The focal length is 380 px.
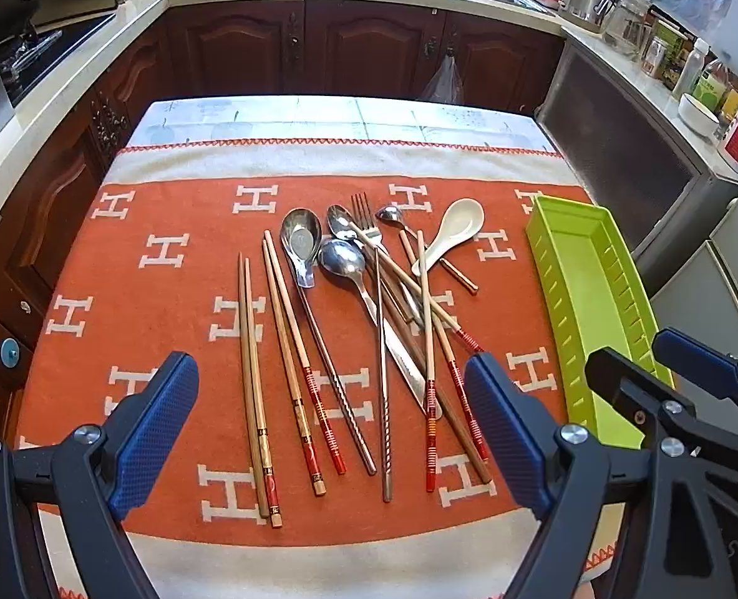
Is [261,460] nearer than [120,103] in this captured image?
Yes

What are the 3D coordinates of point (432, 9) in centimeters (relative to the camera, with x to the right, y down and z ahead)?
(18.5, -72.9, 77.2)

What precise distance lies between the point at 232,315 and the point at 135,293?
10.0 centimetres

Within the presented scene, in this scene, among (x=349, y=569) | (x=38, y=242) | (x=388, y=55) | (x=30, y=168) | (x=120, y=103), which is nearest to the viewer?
(x=349, y=569)

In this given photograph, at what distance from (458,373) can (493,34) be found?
0.98 metres

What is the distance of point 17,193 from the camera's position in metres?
0.31

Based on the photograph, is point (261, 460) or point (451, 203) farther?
point (451, 203)

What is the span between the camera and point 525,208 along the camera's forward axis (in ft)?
1.51

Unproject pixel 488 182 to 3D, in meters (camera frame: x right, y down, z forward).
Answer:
(0.160, -0.149, 0.476)

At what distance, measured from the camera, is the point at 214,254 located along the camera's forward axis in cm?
35.5

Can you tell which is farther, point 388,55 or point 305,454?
point 388,55

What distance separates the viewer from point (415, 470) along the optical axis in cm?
27.7

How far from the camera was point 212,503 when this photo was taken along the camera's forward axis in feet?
0.78

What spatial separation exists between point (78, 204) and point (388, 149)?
0.49 meters

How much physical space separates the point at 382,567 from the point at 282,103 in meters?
0.59

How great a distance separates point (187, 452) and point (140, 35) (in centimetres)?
80.6

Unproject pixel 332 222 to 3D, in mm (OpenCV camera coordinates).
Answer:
(-37, -79, 388)

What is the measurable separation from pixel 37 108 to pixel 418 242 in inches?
20.50

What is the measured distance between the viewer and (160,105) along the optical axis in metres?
0.49

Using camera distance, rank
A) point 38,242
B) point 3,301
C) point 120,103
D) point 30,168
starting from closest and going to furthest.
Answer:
point 3,301 < point 30,168 < point 38,242 < point 120,103

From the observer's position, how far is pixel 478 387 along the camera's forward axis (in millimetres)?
111

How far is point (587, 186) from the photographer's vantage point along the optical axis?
0.89m

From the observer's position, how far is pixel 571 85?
869 millimetres
